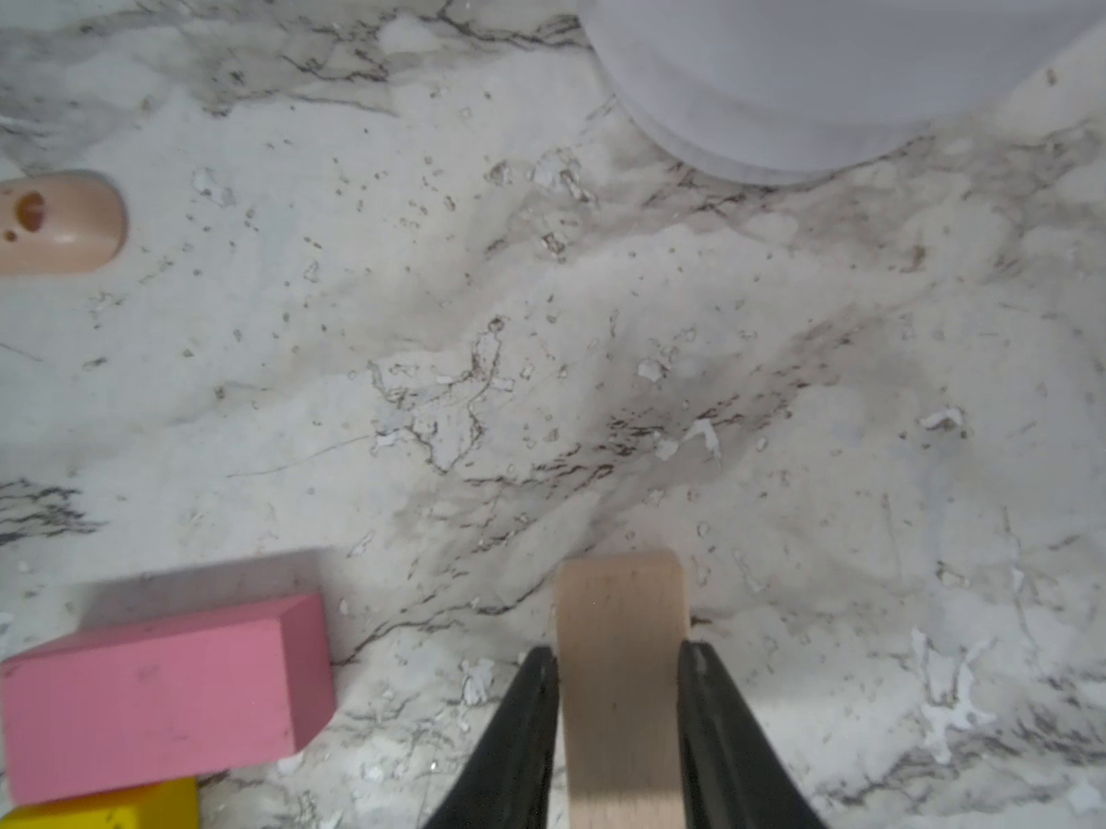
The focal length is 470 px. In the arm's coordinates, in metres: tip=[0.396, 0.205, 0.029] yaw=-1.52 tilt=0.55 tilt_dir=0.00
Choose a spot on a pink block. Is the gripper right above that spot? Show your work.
Pink block: at (155, 689)
Spot straight below the gripper: (610, 677)
Gap right in the image ≈ -0.095 m
Gap up in the image ≈ -0.004 m
Image right, in the arm's axes = (cos(yaw), sin(yaw)) = (cos(-1.52), sin(-1.52)) = (0.051, -0.999)
Image up, in the arm's axes = (-sin(yaw), cos(yaw)) = (0.999, 0.051)
Move = gap right × image right + gap up × image up = -0.095 × (0.051, -0.999) + (-0.004) × (0.999, 0.051) = (-0.009, 0.095) m
Goal = tip + move = (0.396, 0.205) + (-0.009, 0.095) = (0.387, 0.300) m
Distance to move = √((-0.009)² + 0.095²) = 0.095 m
Lined up (within 0.02 m)? 0.095 ≥ 0.02, so no
